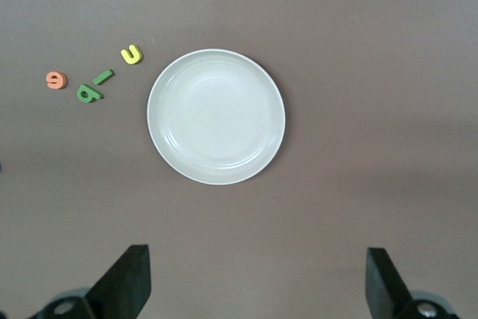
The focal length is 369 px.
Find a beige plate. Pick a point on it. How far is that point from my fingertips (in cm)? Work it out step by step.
Where the fingertips would meet: at (261, 255), depth ≈ 16.4 cm
Beige plate: at (216, 116), depth ≈ 54.6 cm
Forward = object depth − fingertip depth = 54.6 − 16.4 = 38.2 cm
Right of the fingertips ≈ -9.1 cm
Down from the fingertips ≈ -6.7 cm
Distance = √(forward² + right² + down²) = √(38.2² + (-9.1)² + (-6.7)²) = 39.8 cm
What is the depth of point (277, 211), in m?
0.581
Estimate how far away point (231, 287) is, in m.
0.617
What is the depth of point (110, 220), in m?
0.598
